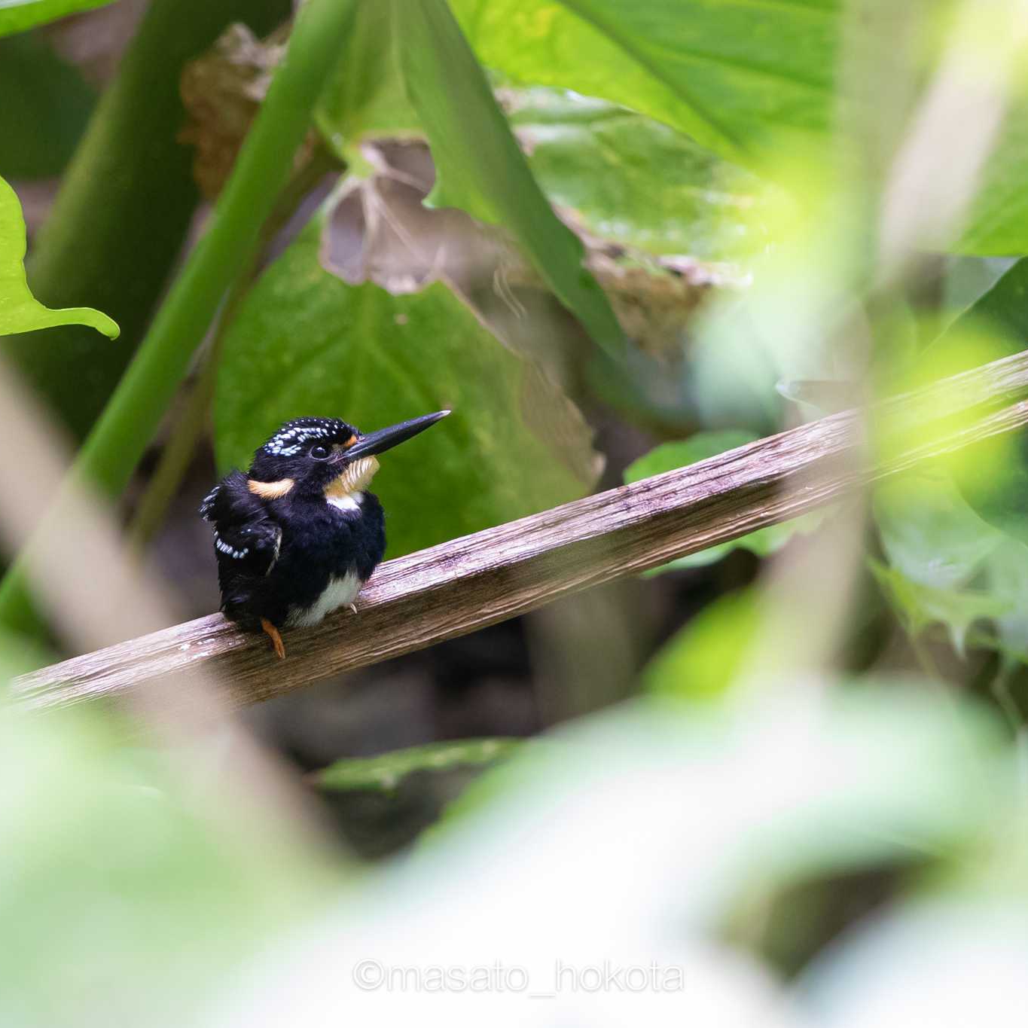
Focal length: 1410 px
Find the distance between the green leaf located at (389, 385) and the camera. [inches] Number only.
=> 18.1
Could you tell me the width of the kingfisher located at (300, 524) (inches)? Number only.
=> 1.8
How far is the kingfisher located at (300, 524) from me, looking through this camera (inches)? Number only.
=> 14.5
